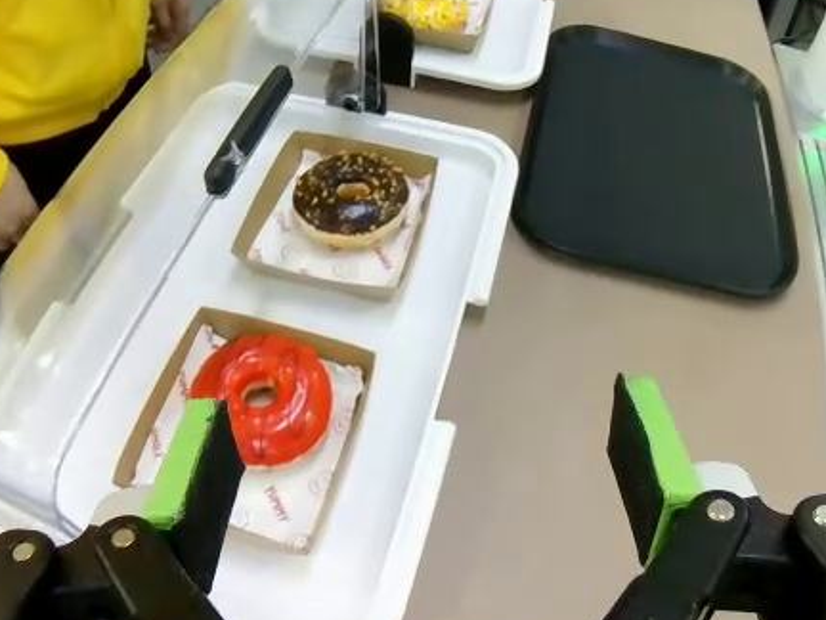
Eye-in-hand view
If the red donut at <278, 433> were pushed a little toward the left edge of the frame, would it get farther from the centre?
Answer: yes
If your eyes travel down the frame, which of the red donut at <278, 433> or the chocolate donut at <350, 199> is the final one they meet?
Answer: the red donut
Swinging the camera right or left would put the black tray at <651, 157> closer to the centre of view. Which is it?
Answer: right
